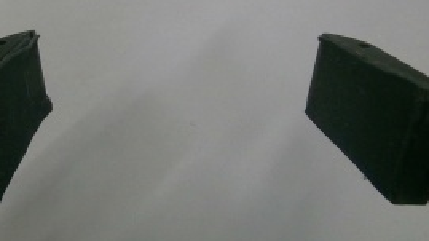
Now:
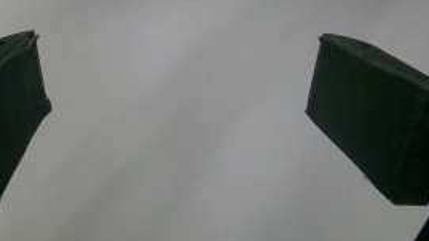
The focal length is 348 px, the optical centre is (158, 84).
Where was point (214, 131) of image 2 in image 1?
[232, 80]
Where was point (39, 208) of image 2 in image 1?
hidden
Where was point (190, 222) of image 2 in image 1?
[199, 185]
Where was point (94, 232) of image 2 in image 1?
[79, 190]
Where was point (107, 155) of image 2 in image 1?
[100, 98]
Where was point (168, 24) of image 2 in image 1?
out of view
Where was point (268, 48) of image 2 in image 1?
out of view
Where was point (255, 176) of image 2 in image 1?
[279, 136]
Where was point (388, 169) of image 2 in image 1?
on the gripper
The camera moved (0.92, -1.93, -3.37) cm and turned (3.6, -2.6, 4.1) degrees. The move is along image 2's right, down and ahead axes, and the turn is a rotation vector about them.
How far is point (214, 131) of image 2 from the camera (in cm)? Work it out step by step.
Match in image 1: (232, 80)
Lens distortion: small
Without the rotation = (232, 80) rotated by (-3.6, 2.6, -4.1) degrees = (249, 96)
Parallax in x = 249 − 214 = 35 px
Pixels from centre = 249 − 158 = 91 px
Depth = (focal length × move right − pixels from centre × move ahead) ÷ parallax = (348 × 0.92 − 91 × (-3.37)) ÷ 35 = (320.16 − (-306.67)) ÷ 35 = 626.83 ÷ 35 = 17.9 cm
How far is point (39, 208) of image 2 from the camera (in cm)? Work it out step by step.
Match in image 1: hidden, so can't triangulate
Depth ≈ 15.8 cm
